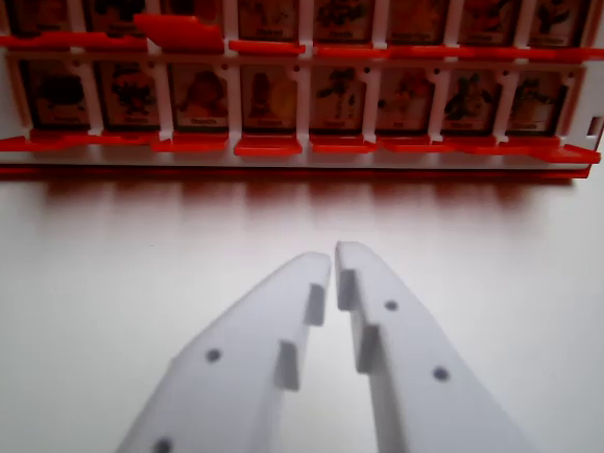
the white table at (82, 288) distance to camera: 158 millimeters
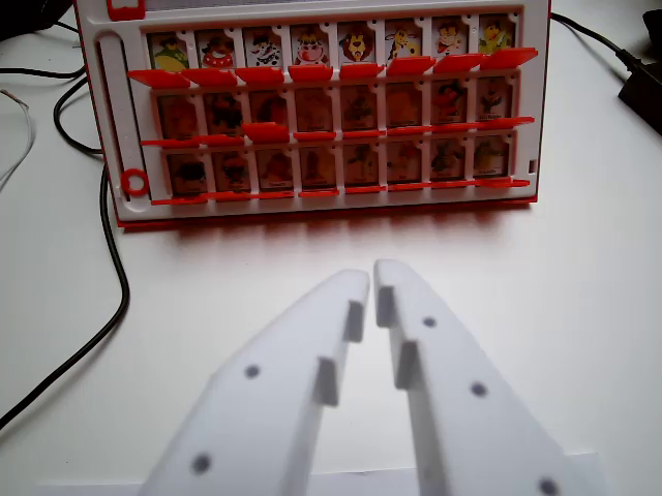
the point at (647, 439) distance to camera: 188 millimeters
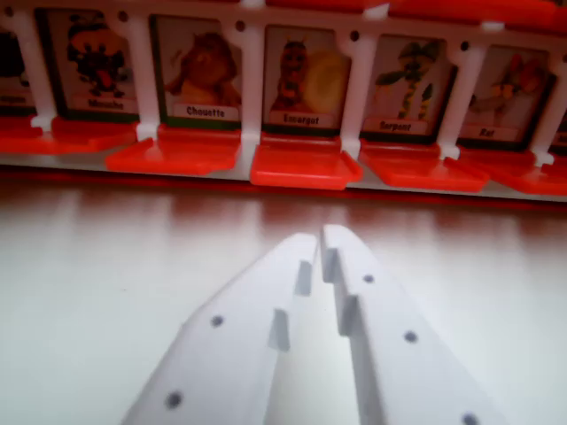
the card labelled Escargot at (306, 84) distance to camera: 95 millimeters
